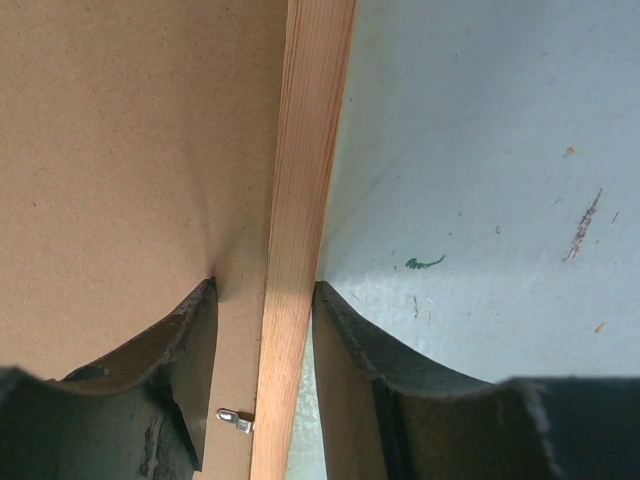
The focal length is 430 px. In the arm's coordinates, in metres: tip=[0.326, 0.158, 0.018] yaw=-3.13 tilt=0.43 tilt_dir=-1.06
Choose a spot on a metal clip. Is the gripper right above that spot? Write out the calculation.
Metal clip: pixel (228, 415)
Spot straight below the gripper: (266, 282)
Offset right in the image ≈ -0.017 m
Offset up in the image ≈ -0.076 m
Image right, in the arm's axes = (cos(yaw), sin(yaw)) = (cos(-3.13), sin(-3.13)) = (-1.000, -0.012)
Image up, in the arm's axes = (-sin(yaw), cos(yaw)) = (0.012, -1.000)
Move = offset right × image right + offset up × image up = -0.017 × (-1.000, -0.012) + (-0.076) × (0.012, -1.000) = (0.016, 0.076) m
New position = tip + move = (0.326, 0.158) + (0.016, 0.076) = (0.342, 0.234) m
Length of the move = √(0.016² + 0.076²) = 0.078 m
Lined up (within 0.02 m)? 0.078 ≥ 0.02, so no
